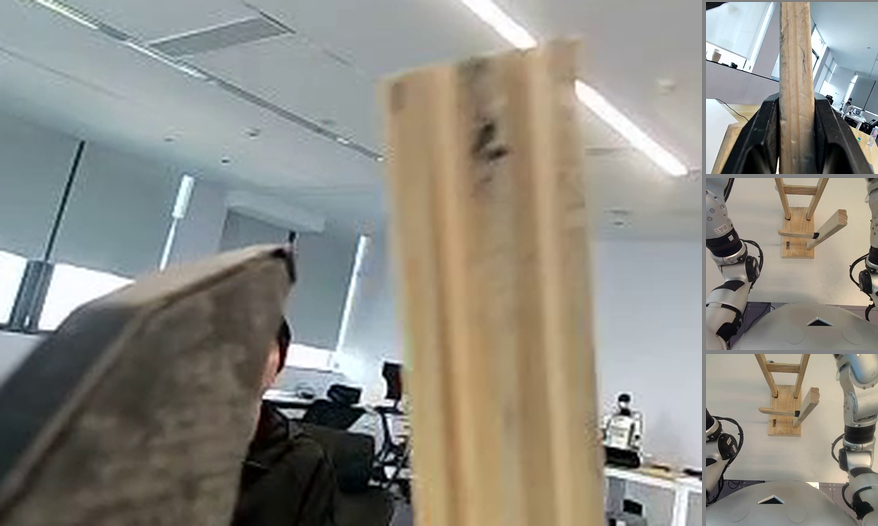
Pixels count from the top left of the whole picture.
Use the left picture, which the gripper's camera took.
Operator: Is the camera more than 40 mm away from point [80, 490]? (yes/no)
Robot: yes
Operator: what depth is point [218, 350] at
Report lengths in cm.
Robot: Approximately 8.1 cm.
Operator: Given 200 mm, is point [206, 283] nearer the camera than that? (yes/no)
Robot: yes
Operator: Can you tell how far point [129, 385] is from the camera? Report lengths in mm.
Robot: The depth is 69 mm.
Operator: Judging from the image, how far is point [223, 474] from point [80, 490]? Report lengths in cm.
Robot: ~2.0 cm
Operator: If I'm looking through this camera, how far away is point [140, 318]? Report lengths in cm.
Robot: Approximately 7.2 cm.
